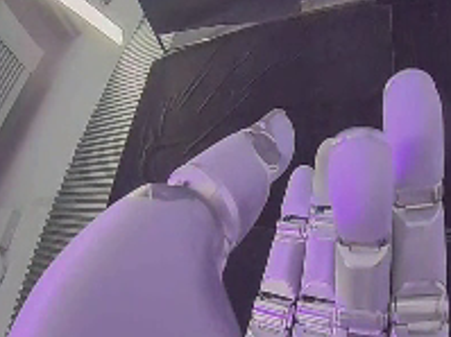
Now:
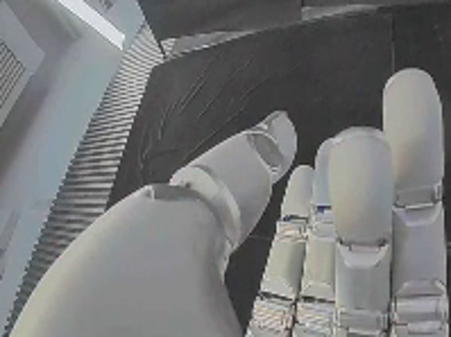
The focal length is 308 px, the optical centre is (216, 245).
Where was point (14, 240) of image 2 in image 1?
[16, 238]
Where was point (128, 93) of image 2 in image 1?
[127, 89]
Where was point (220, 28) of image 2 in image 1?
[219, 21]
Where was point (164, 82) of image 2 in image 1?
[164, 77]
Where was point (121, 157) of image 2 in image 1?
[121, 152]
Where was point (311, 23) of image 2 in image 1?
[310, 14]
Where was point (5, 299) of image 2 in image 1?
[8, 297]
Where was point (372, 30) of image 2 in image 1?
[371, 21]
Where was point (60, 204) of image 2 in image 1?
[61, 201]
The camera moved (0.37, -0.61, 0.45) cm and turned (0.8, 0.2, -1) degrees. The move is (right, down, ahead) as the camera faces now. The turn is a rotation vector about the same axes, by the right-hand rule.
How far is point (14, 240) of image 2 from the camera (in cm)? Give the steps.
In image 1: (16, 238)
Lens distortion: too large to triangulate
Estimated depth ≈ 123.8 cm
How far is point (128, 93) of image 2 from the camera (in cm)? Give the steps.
In image 1: (127, 89)
Lens distortion: too large to triangulate
Estimated depth ≈ 132.2 cm
